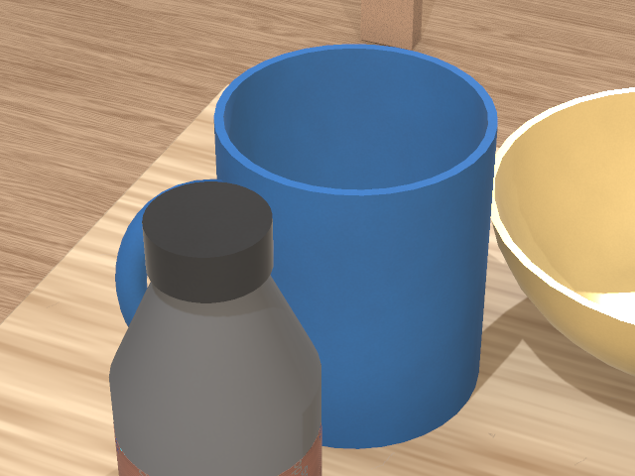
Input: So how far away from us is the surface at (15, 24) in this picture, in m? Round it. Format: JSON
Output: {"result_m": 2.54}
Input: So how far away from us is the mug at (365, 248) in this picture, in m? Round it. Format: JSON
Output: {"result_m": 0.48}
Input: So how far away from us is the bottle at (214, 348) in this picture, in m? Round it. Format: JSON
Output: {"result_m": 0.37}
Input: So how far away from us is the surface at (407, 416) in this picture, in m? Round it. Format: JSON
Output: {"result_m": 0.52}
Input: So how far away from us is the surface at (123, 300) in this picture, in m? Round it. Format: JSON
Output: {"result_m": 0.51}
Input: So how far away from us is the surface at (356, 211) in this picture, in m? Round it. Format: JSON
Output: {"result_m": 0.47}
Input: Estimate depth: the surface at (476, 203). Measure in m. Round it. Format: JSON
Output: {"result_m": 0.49}
Input: What's the depth of the surface at (463, 179) in this frame, in m? Round it. Format: JSON
Output: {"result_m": 0.48}
